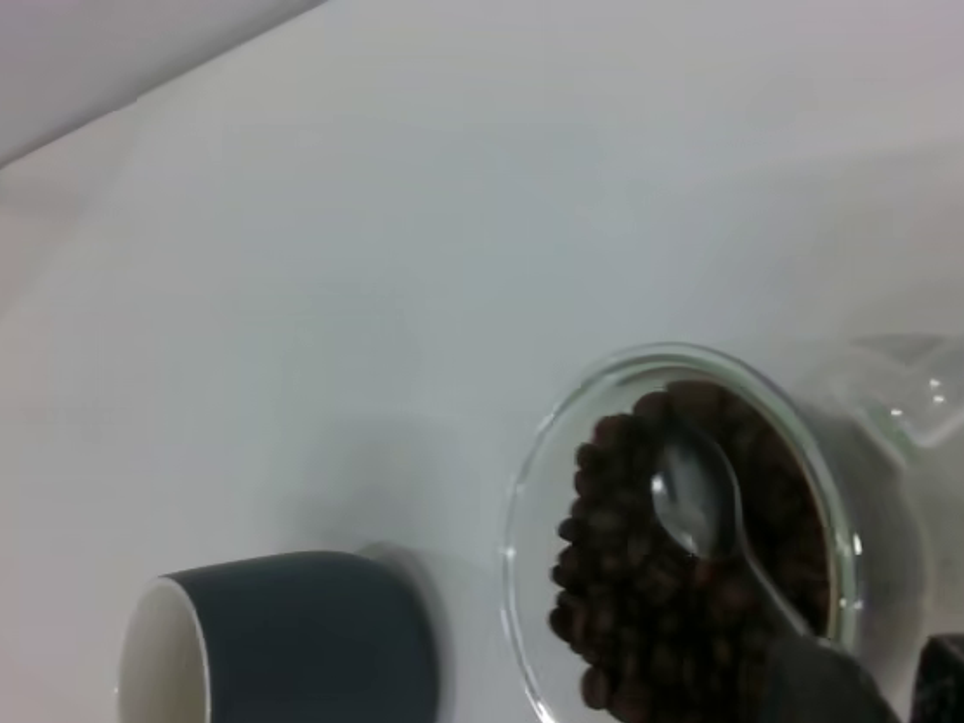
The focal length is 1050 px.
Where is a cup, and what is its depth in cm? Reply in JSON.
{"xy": [280, 692], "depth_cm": 33.3}
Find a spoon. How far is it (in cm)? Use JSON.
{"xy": [696, 486], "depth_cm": 20.0}
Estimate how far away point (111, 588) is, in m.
0.635
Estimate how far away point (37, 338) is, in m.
0.772
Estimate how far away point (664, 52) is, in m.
0.311
